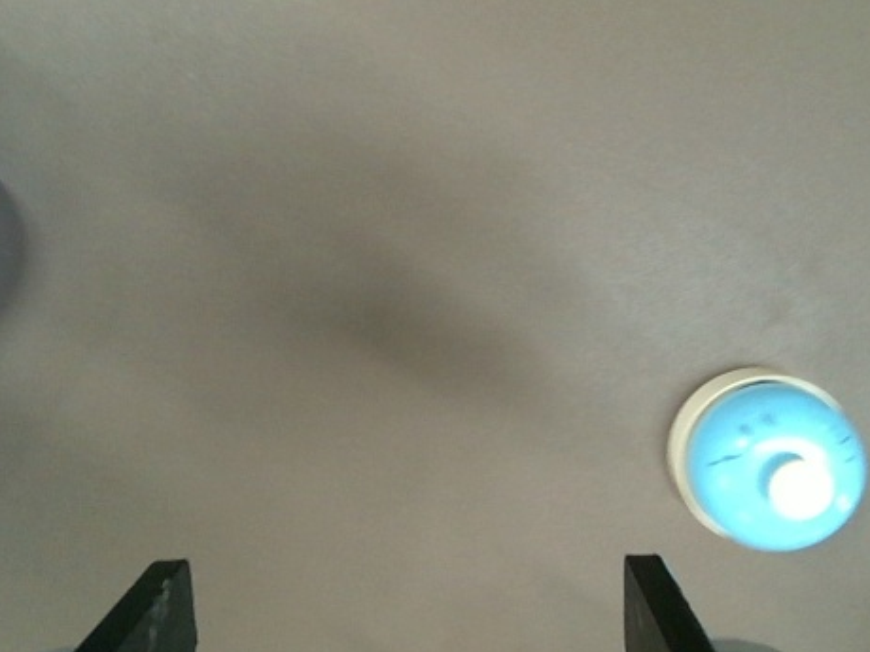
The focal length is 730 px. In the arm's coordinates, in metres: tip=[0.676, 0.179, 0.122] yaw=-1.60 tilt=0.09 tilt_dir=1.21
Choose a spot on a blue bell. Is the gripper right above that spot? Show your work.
Blue bell: pixel (768, 460)
Going straight down, the gripper lands at: (453, 430)
Error right in the picture ≈ 0.107 m
Error up in the picture ≈ 0.000 m
Picture right, in the arm's axes = (cos(yaw), sin(yaw)) = (cos(-1.60), sin(-1.60)) = (-0.029, -1.000)
Picture up, in the arm's axes = (-sin(yaw), cos(yaw)) = (1.000, -0.029)
Move = error right * picture right + error up * picture up = 0.107 * (-0.029, -1.000) + 0.000 * (1.000, -0.029) = (-0.003, -0.107) m
New position = tip + move = (0.676, 0.179) + (-0.003, -0.107) = (0.673, 0.072) m
Length of the move = sqrt((-0.003)^2 + (-0.107)^2) = 0.107 m
Lined up (within 0.02 m)? 0.107 >= 0.02, so no
